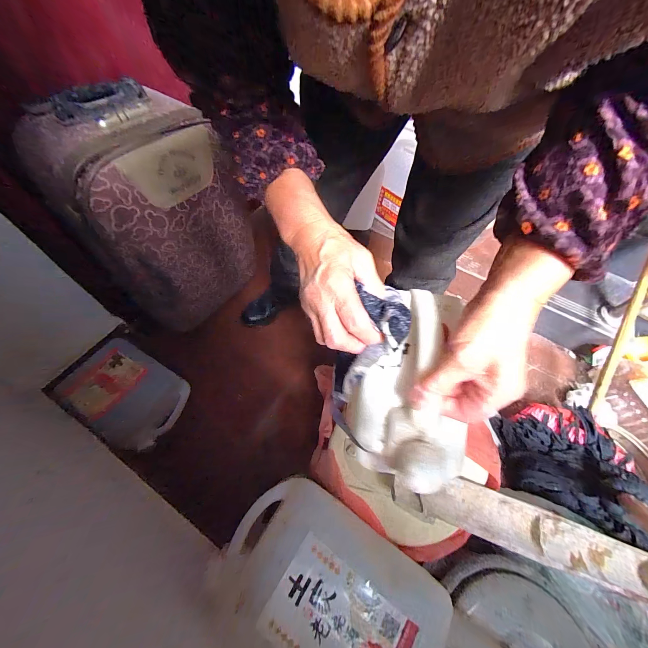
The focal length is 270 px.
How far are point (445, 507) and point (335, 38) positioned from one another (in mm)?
540

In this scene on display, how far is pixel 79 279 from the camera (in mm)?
634

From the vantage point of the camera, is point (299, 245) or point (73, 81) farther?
point (73, 81)

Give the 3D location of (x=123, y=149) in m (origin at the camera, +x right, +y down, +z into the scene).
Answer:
(-0.342, -0.297, 0.469)

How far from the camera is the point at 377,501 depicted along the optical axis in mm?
450

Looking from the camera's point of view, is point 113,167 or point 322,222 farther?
point 113,167

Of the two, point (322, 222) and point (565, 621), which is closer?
point (322, 222)

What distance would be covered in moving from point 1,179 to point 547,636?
1.13 meters

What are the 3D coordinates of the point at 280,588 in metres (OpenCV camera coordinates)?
(-0.049, 0.301, 0.312)

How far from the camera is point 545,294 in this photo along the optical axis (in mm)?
204

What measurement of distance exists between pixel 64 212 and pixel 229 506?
0.77 metres

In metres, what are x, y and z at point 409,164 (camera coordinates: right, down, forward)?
(0.265, -0.495, 0.852)

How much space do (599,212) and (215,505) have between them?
2.861ft

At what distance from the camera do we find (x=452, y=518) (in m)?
0.41

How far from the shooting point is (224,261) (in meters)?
0.75

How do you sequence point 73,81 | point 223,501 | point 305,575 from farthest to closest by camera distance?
point 223,501, point 73,81, point 305,575

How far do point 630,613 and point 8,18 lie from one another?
1428 mm

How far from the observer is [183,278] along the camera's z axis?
66.5 centimetres

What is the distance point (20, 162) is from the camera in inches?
19.43

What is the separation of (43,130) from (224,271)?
0.41 metres

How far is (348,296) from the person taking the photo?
0.834 feet

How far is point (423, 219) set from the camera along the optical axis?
0.48 m

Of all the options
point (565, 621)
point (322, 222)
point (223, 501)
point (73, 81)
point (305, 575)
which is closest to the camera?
point (322, 222)
